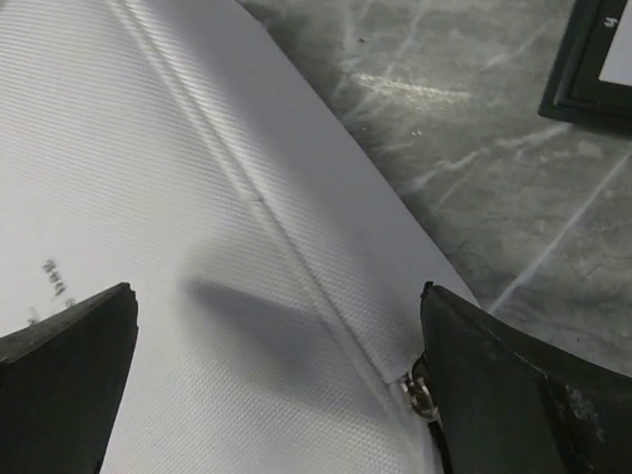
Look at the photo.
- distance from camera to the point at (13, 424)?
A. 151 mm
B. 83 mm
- B.
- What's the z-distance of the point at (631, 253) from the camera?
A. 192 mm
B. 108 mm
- A.
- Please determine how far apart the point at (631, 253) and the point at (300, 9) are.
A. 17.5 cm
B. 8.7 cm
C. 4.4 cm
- A.
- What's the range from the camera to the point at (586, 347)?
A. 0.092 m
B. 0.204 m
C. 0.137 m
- B.
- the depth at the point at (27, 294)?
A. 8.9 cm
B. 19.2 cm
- B.
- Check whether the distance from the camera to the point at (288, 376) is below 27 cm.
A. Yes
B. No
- A.
